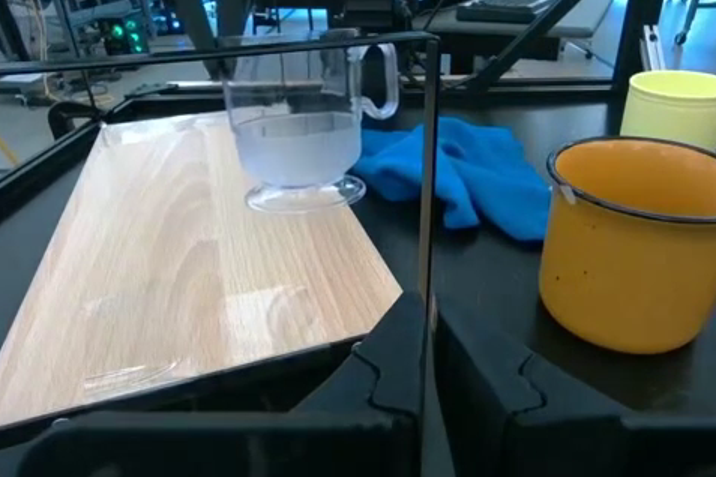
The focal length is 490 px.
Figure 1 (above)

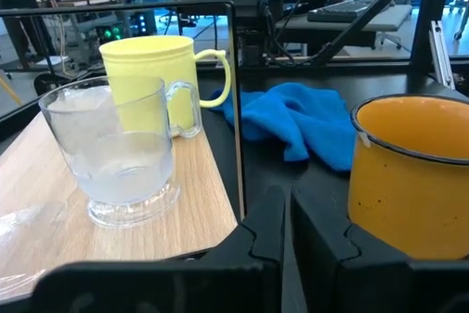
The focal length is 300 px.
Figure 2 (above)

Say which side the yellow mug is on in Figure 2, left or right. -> left
